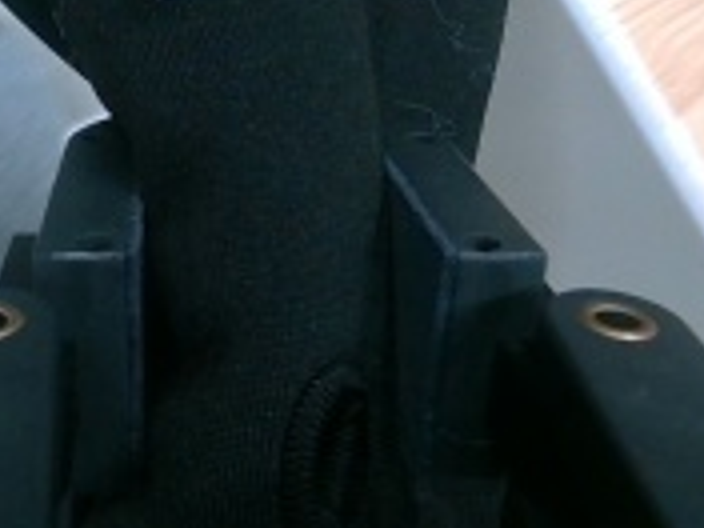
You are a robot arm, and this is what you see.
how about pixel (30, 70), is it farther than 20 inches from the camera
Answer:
no
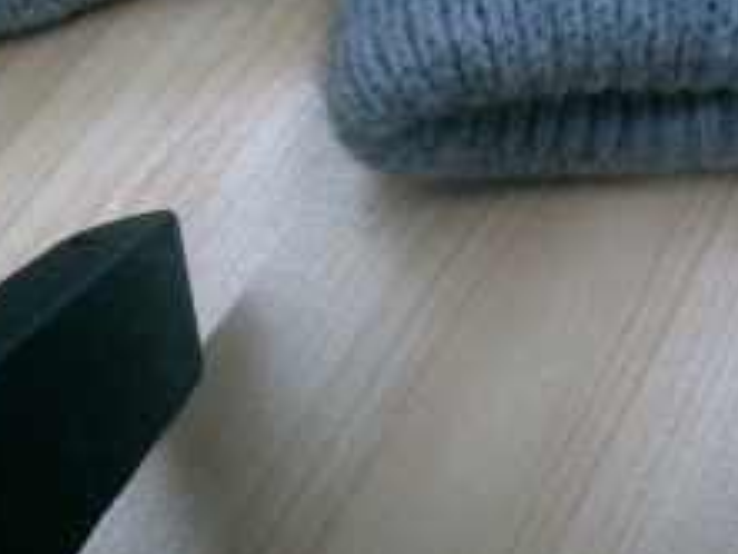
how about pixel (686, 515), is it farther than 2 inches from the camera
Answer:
yes
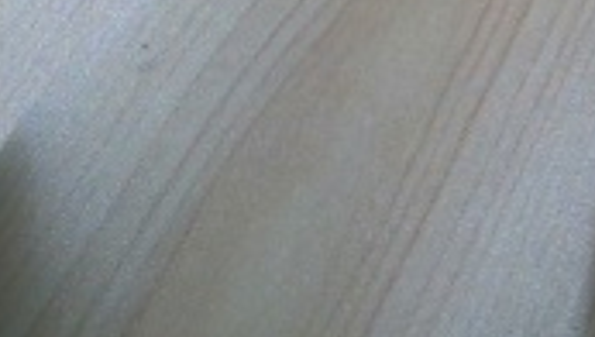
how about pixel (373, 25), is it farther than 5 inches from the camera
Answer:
no
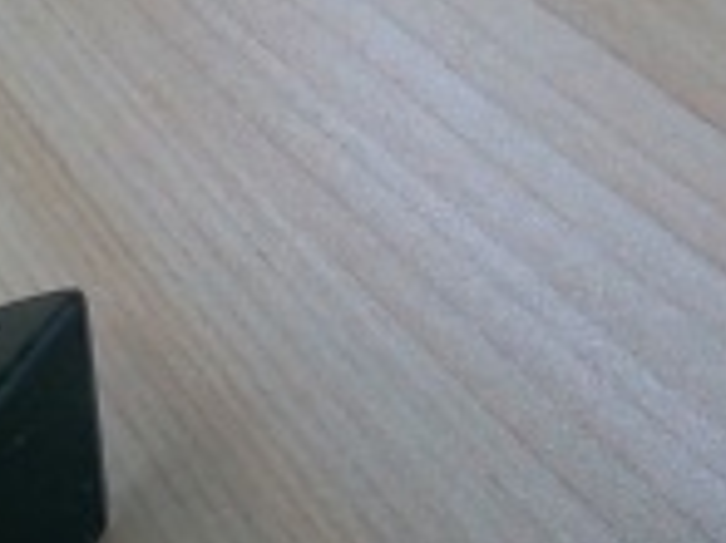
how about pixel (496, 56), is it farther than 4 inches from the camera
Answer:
yes
